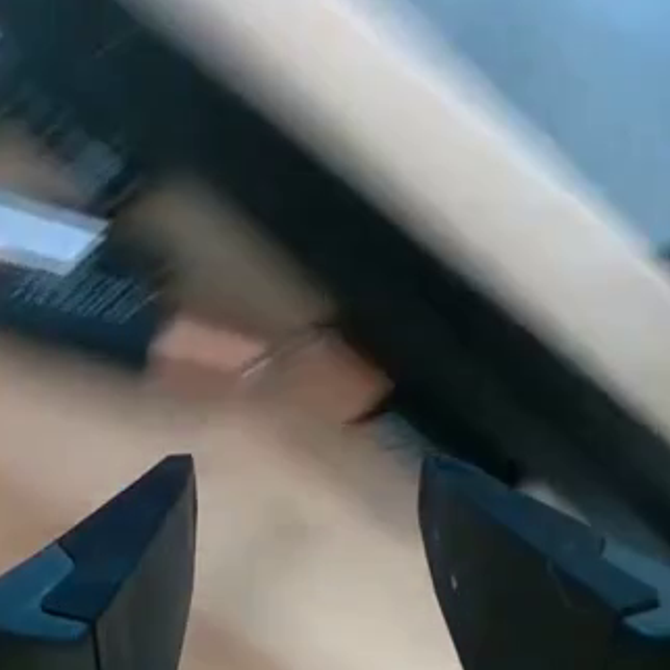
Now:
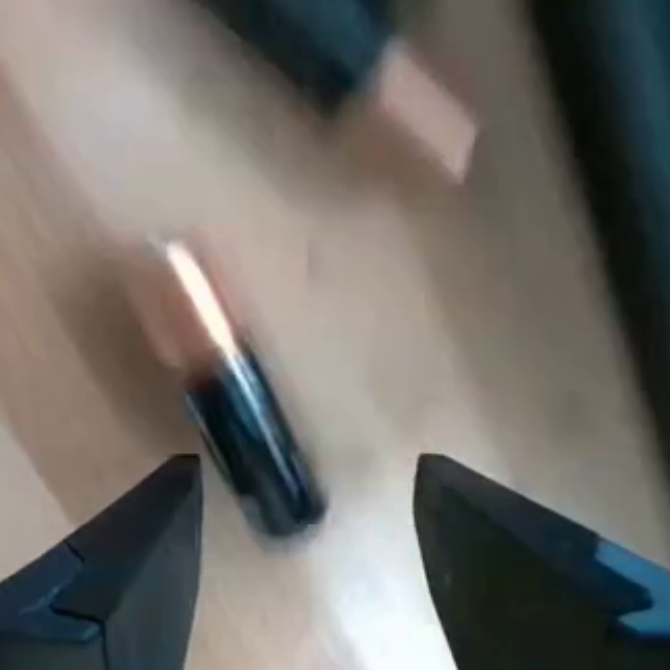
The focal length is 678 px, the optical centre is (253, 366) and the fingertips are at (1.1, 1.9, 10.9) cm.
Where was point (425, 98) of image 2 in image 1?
[209, 337]
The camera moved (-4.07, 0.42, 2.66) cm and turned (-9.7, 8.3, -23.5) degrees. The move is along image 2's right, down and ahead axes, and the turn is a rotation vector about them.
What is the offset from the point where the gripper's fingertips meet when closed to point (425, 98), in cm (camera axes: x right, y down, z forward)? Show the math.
Same point in image 1: (209, 337)
Lens distortion: small
Without the rotation = (209, 337) rotated by (9.7, -8.3, 23.5) degrees = (149, 185)
Disparity in x = 149 − 425 = -276 px
Pixels from centre = 149 − 253 = -104 px
Depth = (focal length × move right − pixels from centre × move ahead) ÷ disparity = (678 × (-4.07) − (-104) × 2.66) ÷ (-276) = (-2759.46 − (-276.64)) ÷ (-276) = -2482.82 ÷ (-276) = 9.0 cm
Right of the camera = (x − centre x) × depth ÷ focal length = (425 − 253) × 9.0 ÷ 678 = 2.3 cm
Down from the camera = (y − centre y) × depth ÷ focal length = (98 − 366) × 9.0 ÷ 678 = -3.6 cm
Offset = (right, down, depth) − fingertips = (2.3, -3.6, 9.0) − (1.1, 1.9, 10.9) = (1.2, -5.5, -1.9) cm
Is that point where the fingertips would close? no
